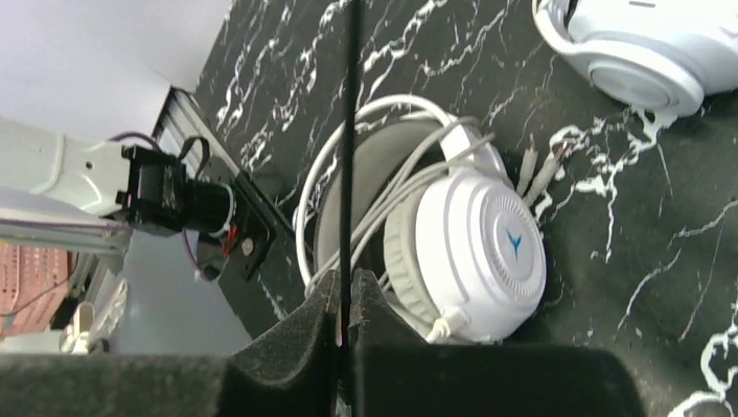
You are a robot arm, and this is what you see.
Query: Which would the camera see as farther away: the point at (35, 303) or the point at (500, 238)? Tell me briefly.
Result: It would be the point at (35, 303).
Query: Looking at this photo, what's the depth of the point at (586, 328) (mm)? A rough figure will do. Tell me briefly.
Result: Around 266 millimeters.
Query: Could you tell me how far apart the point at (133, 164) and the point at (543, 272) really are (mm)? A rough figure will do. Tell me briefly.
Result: My estimate is 399 millimeters.
